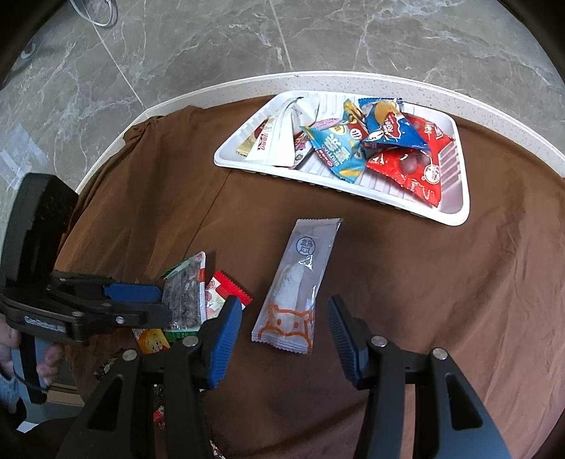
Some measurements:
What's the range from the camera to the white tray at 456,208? About 14.2 cm.
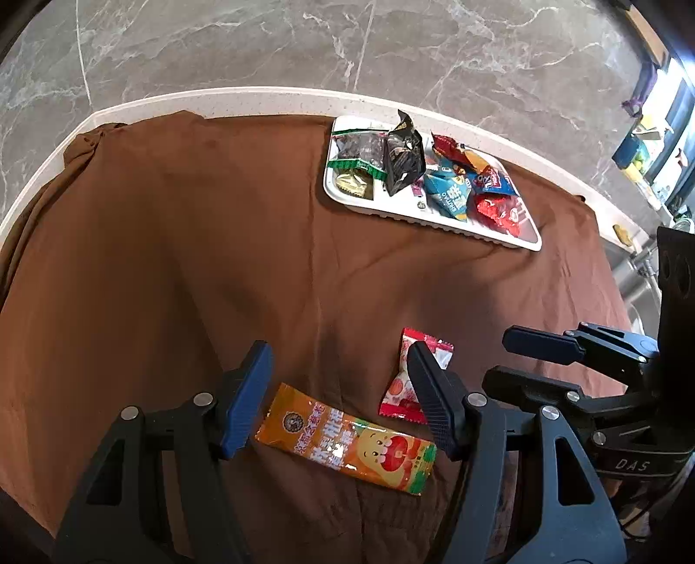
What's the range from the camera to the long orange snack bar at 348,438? About 15.4 cm.
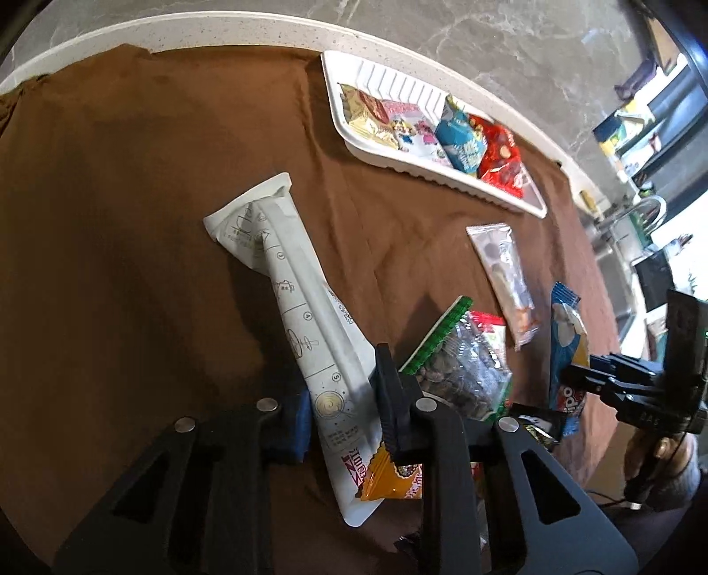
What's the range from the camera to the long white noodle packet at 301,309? About 9.5 cm.
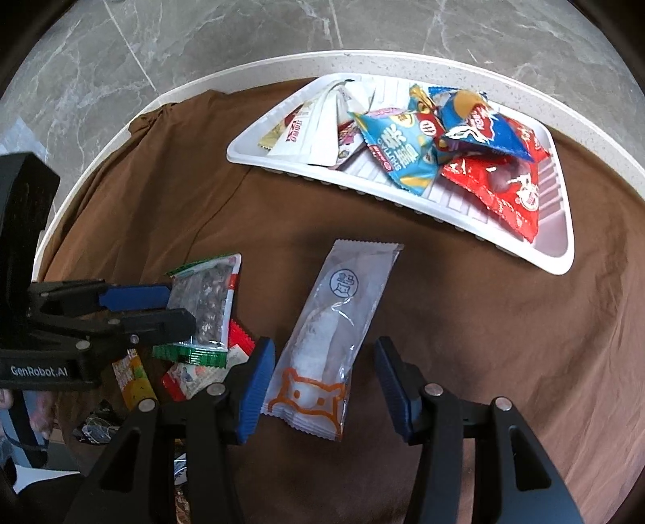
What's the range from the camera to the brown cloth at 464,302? About 12.5 cm.
